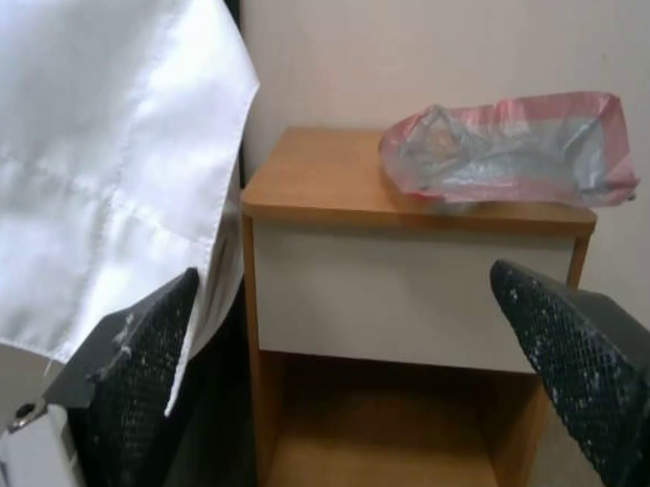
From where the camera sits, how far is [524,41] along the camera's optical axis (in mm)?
649

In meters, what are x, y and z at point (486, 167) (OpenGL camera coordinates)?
(0.158, 0.056, -0.358)

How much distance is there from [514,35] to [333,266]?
0.483 metres

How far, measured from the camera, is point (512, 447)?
21.77 inches

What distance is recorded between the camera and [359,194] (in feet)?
1.456

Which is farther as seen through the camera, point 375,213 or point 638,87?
point 638,87

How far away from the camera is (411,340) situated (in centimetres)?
47.0

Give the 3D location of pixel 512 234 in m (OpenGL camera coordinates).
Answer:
(0.211, 0.008, -0.414)

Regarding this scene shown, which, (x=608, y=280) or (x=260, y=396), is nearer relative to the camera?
(x=260, y=396)

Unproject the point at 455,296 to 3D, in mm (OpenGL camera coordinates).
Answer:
(159, -49, -445)

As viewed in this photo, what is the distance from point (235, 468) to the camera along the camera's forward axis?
68.2 cm

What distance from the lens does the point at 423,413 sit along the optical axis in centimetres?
70.7

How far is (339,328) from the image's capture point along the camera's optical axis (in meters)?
0.474

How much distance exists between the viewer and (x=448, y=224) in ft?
1.332

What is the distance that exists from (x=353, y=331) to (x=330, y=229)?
11.1 centimetres

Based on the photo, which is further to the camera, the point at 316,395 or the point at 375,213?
the point at 316,395

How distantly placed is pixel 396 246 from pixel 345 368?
1.352 feet

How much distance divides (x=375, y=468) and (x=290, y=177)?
1.314 ft

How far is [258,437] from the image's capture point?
0.548m

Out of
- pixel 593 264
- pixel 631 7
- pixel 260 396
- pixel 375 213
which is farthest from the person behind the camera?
pixel 593 264

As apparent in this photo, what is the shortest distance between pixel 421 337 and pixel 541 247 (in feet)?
0.521

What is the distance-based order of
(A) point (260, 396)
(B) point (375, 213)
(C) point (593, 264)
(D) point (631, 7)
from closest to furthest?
(B) point (375, 213) < (A) point (260, 396) < (D) point (631, 7) < (C) point (593, 264)

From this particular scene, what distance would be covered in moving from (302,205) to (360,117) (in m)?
0.347
